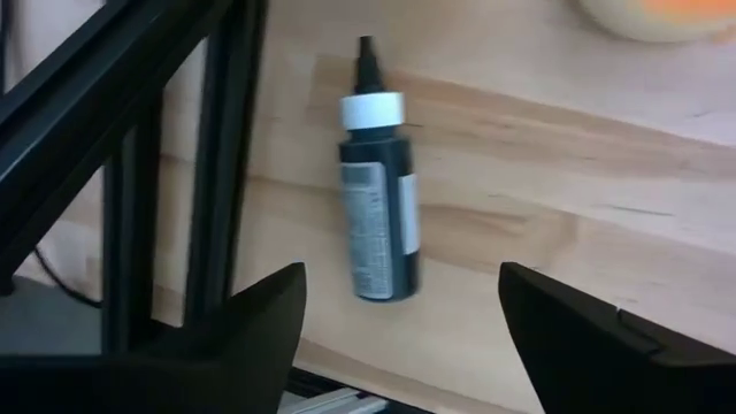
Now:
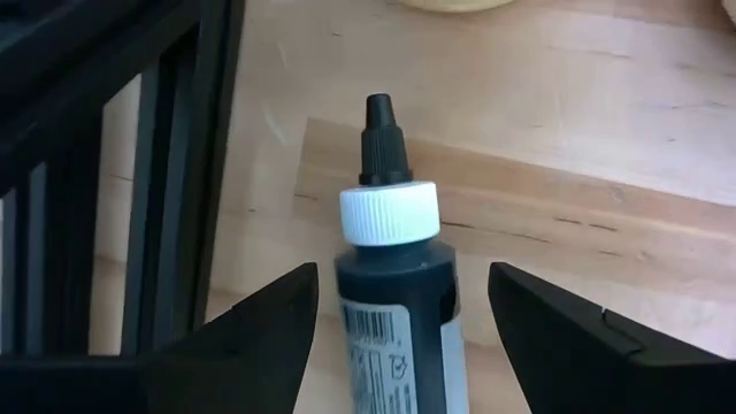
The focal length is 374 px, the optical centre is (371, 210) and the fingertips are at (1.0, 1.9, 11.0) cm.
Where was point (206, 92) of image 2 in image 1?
[250, 36]
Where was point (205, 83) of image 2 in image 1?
[249, 29]
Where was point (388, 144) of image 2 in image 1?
[372, 67]
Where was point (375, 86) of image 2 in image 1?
[363, 30]
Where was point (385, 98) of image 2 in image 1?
[373, 38]
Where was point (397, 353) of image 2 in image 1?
[374, 192]
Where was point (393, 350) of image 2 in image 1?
[372, 190]
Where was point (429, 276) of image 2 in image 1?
[394, 146]
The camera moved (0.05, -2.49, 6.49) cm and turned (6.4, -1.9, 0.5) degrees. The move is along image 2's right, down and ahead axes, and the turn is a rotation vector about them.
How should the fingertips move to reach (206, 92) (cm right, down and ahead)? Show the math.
Same point in image 1: (250, 36)
Lens distortion: small
Without the rotation = (250, 36) rotated by (-6.4, 1.9, -0.5) degrees = (267, 87)
Shift in x = 267 - 206 = 61 px
Pixels from centre = 267 - 371 = -104 px
Depth = (focal length * move right - pixels from centre * move ahead) / shift = (374 * 0.05 - (-104) * 6.49) / 61 = (18.7 - (-674.96)) / 61 = 693.66 / 61 = 11.4 cm
Right of the camera = (x - centre x) * depth / focal length = (206 - 371) * 11.4 / 374 = -5.0 cm
Down from the camera = (y - centre y) * depth / focal length = (92 - 210) * 11.4 / 374 = -3.6 cm
From the fingertips = (right, down, depth) - fingertips = (-5.0, -3.6, 11.4) - (1.0, 1.9, 11.0) = (-6.0, -5.5, 0.4) cm
Between the fingers? no
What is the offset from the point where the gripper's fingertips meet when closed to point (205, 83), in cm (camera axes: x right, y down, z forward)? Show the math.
Same point in image 1: (249, 29)
Lens distortion: small
Without the rotation = (249, 29) rotated by (-6.4, 1.9, -0.5) degrees = (266, 81)
Shift in x = 266 - 205 = 61 px
Pixels from centre = 266 - 371 = -105 px
Depth = (focal length * move right - pixels from centre * move ahead) / shift = (374 * 0.05 - (-105) * 6.49) / 61 = (18.7 - (-681.45)) / 61 = 700.15 / 61 = 11.5 cm
Right of the camera = (x - centre x) * depth / focal length = (205 - 371) * 11.5 / 374 = -5.1 cm
Down from the camera = (y - centre y) * depth / focal length = (83 - 210) * 11.5 / 374 = -3.9 cm
From the fingertips = (right, down, depth) - fingertips = (-5.1, -3.9, 11.5) - (1.0, 1.9, 11.0) = (-6.1, -5.8, 0.5) cm
Between the fingers? no
